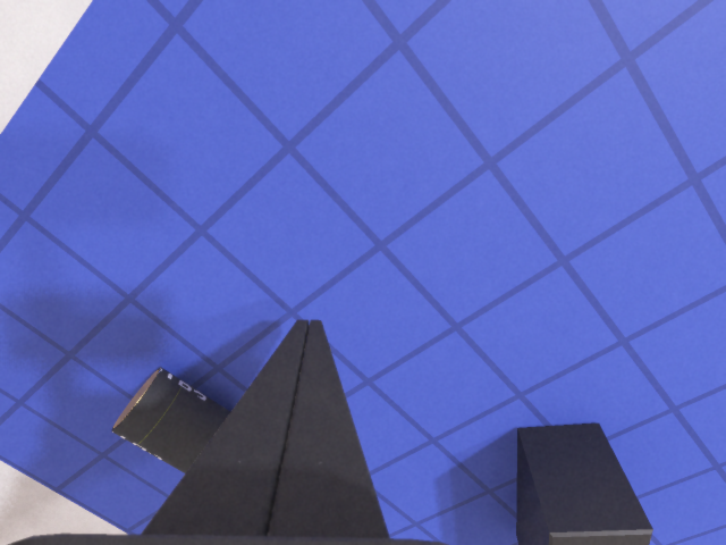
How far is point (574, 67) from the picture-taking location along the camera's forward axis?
5.68 inches

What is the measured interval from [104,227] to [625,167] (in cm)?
19.9

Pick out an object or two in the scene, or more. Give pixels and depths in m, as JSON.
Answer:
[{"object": "battery", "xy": [170, 420], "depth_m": 0.196}, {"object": "block", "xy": [574, 489], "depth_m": 0.190}]

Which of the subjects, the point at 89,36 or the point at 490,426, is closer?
the point at 89,36

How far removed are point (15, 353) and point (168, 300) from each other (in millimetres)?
90

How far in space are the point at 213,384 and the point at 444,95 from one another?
6.60 inches

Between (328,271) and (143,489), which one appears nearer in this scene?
(328,271)

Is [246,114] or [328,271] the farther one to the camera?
[328,271]

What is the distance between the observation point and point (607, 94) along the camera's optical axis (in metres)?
0.15

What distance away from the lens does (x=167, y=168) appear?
16.9 cm

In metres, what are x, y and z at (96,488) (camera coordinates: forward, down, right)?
(0.269, 0.129, -0.159)

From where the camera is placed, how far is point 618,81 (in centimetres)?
14.5

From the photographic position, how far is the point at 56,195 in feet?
0.58

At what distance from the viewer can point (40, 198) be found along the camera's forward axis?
0.583 feet

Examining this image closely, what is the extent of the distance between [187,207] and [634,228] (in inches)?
6.74

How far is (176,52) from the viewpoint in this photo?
14.9 centimetres

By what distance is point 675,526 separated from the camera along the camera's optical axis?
0.25 m

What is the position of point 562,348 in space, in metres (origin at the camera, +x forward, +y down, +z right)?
(0.198, 0.033, 0.088)
